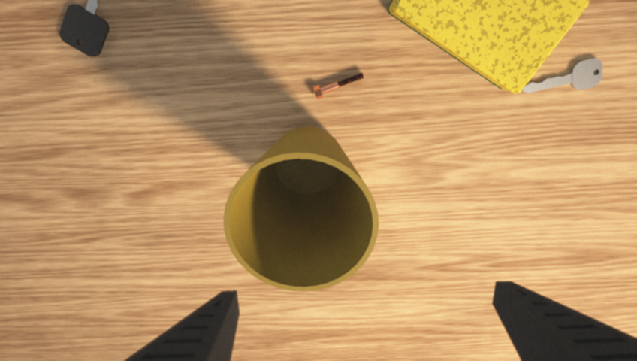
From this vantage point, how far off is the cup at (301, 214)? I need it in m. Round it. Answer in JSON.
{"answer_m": 0.27}
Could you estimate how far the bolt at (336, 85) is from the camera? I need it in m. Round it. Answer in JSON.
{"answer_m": 0.26}
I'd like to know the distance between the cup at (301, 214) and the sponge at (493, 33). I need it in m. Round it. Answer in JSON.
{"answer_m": 0.17}
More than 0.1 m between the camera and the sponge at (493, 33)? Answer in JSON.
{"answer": true}
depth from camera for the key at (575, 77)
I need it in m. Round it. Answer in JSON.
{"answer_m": 0.26}
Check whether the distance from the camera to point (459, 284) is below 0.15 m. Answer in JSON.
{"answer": false}
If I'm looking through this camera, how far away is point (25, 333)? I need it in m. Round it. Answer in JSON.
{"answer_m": 0.35}
